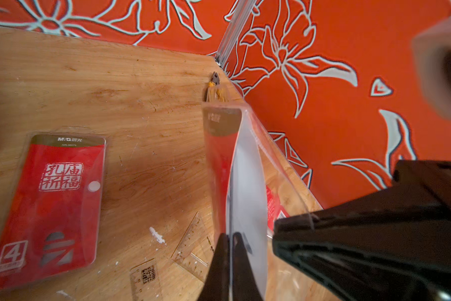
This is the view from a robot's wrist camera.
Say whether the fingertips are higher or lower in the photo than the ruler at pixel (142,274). higher
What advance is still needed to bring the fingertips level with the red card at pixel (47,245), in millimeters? 52 mm
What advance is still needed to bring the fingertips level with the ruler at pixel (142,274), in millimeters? 56 mm
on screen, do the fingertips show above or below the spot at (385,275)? above
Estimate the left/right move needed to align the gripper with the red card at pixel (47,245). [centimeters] 19.1 cm to the left
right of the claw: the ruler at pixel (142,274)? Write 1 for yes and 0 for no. 0
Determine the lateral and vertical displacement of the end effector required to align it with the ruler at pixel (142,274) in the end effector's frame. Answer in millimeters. 108 mm to the left and 138 mm down
